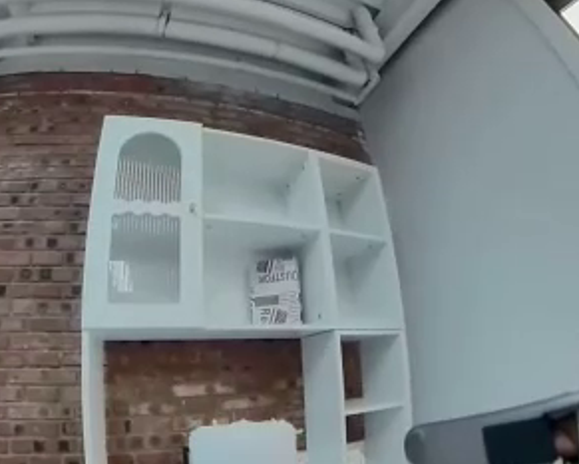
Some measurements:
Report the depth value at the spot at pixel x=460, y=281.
Roughly 119.3cm

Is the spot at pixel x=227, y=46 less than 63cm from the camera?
No

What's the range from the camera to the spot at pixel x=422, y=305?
Roughly 132.9cm

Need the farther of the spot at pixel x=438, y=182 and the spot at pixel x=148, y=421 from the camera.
The spot at pixel x=438, y=182

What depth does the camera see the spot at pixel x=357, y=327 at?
Roughly 91.0cm

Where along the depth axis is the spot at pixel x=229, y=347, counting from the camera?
Roughly 100.1cm

